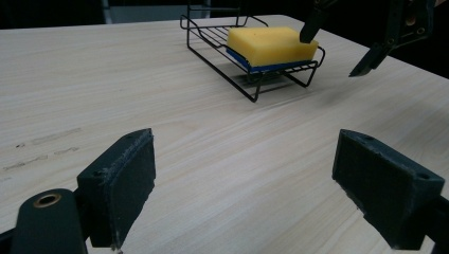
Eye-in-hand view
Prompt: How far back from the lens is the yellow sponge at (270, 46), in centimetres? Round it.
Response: 29

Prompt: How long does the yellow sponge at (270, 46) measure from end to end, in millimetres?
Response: 124

